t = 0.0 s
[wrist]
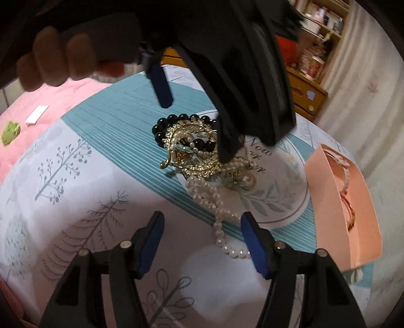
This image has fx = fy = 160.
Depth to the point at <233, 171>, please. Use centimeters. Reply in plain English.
The point at <233, 171> has a depth from the camera of 16.6 centimetres.

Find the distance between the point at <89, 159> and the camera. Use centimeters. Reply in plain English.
The point at <89, 159> is at a depth of 14.7 centimetres.

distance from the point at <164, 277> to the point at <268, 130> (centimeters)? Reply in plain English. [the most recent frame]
Taking depth into account, the point at <164, 277> and the point at <268, 130> are 12.1 centimetres apart.

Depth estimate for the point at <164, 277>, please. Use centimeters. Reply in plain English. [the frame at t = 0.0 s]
Relative to the camera, the point at <164, 277> sits at a depth of 9.7 centimetres.

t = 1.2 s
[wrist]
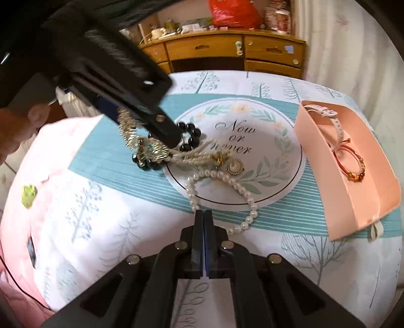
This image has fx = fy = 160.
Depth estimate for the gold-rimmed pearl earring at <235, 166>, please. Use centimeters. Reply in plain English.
In this image, the depth of the gold-rimmed pearl earring at <235, 166> is roughly 17.5 centimetres.

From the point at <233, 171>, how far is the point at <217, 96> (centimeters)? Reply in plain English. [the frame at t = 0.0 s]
The point at <233, 171> and the point at <217, 96> sit about 10.6 centimetres from each other.

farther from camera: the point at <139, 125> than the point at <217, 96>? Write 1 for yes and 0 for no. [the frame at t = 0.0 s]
1

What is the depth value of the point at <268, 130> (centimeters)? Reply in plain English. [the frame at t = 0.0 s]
The distance between the lens and the point at <268, 130> is 6.1 centimetres.

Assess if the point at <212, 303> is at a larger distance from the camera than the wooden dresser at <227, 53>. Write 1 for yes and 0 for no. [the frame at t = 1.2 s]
0

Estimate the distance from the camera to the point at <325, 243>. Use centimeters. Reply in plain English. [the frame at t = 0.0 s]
The depth of the point at <325, 243> is 11.6 centimetres.

